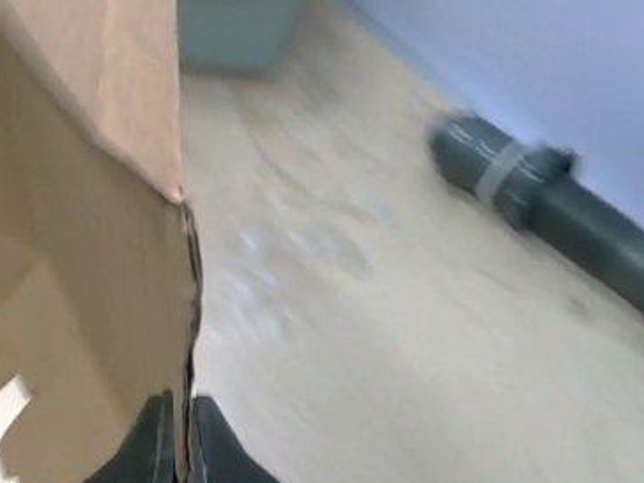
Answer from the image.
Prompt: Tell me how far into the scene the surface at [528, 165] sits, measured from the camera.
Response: Estimated at 58.5 cm.

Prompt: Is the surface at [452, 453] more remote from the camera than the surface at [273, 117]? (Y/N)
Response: N

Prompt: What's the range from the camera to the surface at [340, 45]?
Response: Depth: 73.9 cm.

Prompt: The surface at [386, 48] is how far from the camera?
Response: 74.5 cm.

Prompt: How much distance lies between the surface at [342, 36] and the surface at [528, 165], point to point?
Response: Around 25.0 cm.

